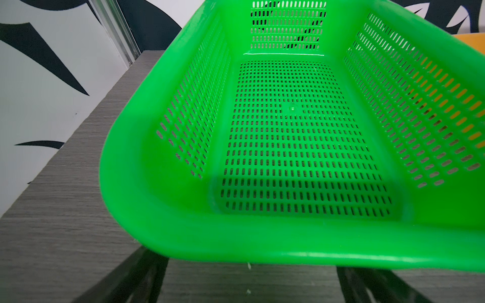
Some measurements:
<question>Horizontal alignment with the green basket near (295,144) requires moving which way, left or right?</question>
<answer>right</answer>
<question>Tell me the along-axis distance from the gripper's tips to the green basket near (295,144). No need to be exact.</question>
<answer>12 centimetres</answer>
